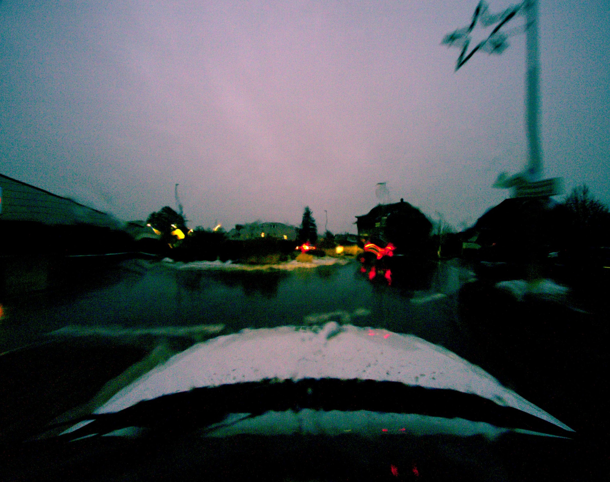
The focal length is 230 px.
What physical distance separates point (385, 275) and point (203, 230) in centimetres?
1313

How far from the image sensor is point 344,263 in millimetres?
14778

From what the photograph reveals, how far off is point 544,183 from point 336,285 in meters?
5.37

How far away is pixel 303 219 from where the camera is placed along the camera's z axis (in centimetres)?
7874

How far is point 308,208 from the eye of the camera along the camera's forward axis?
79651 mm

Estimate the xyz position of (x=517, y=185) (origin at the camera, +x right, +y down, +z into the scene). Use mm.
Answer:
(4055, -1041, 4437)

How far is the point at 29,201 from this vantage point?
22.3m

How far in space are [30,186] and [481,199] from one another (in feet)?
118

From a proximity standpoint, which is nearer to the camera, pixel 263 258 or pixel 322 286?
pixel 322 286

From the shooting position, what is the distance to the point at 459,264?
17.9 meters

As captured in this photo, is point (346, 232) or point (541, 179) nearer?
point (541, 179)

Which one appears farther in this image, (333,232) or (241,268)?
(333,232)

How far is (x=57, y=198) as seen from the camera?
23.9m

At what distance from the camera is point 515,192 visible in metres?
4.44

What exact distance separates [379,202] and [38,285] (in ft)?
91.4

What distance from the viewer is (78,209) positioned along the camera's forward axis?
25438 millimetres

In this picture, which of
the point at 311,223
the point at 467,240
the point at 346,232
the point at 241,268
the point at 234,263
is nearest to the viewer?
the point at 241,268

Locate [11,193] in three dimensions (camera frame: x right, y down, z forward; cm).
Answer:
(-2788, -430, 2140)

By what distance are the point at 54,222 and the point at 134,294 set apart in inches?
1111

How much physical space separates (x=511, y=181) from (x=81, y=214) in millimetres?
36292

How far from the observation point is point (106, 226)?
27500mm

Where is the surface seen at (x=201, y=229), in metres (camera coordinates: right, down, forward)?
(-6.53, -0.63, 13.77)

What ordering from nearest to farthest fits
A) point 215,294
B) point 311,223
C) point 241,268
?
point 215,294 → point 241,268 → point 311,223
